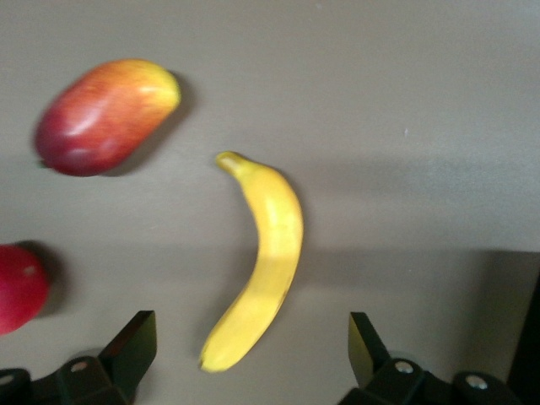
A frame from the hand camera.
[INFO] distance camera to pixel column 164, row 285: 30.2 cm.
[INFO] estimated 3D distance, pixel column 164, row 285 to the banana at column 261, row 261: 10.4 cm.
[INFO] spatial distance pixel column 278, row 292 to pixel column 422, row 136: 18.2 cm.
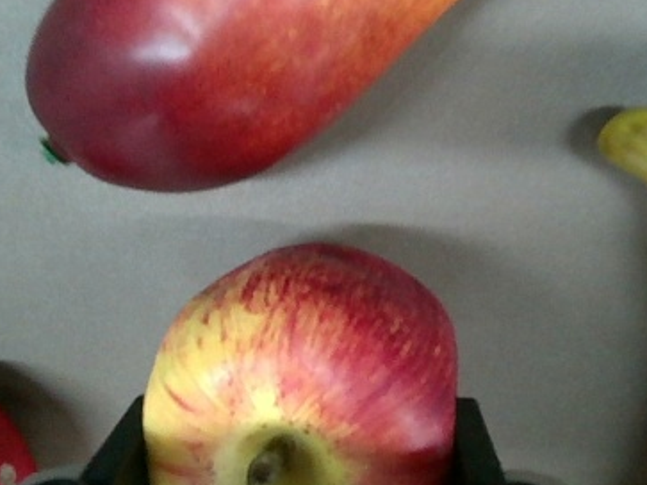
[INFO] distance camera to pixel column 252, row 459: 13.1 cm.
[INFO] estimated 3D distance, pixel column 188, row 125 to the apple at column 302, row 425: 6.5 cm.
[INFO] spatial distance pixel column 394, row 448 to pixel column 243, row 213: 9.4 cm.
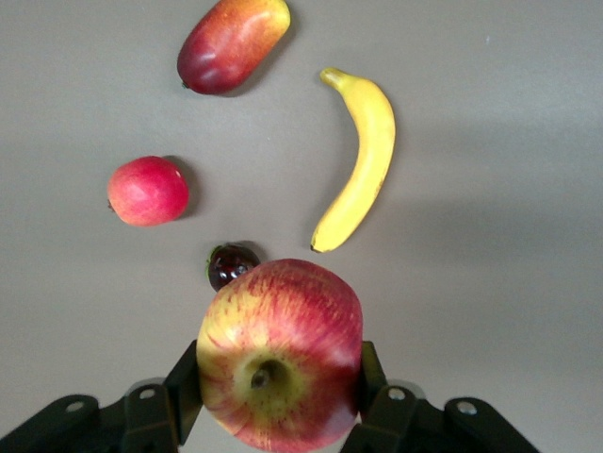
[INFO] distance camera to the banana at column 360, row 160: 36.1 cm.
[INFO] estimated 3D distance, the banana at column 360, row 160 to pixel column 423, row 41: 13.3 cm.
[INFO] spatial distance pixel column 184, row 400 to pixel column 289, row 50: 34.9 cm.
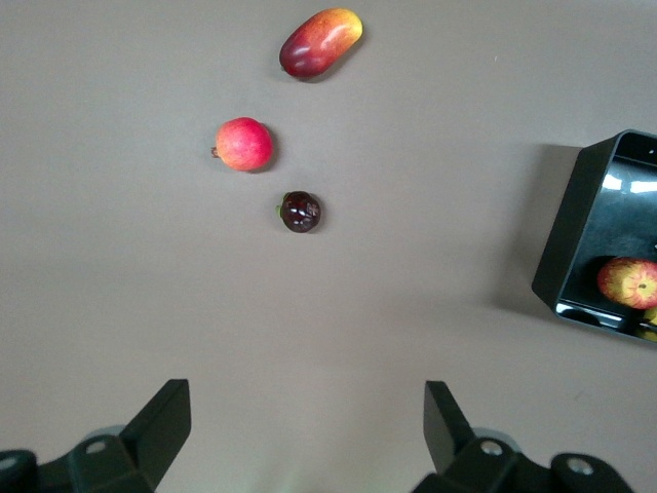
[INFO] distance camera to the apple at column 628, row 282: 52.1 cm.
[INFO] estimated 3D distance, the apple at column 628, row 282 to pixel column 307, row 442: 54.3 cm.
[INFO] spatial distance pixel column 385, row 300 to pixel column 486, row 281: 15.6 cm.
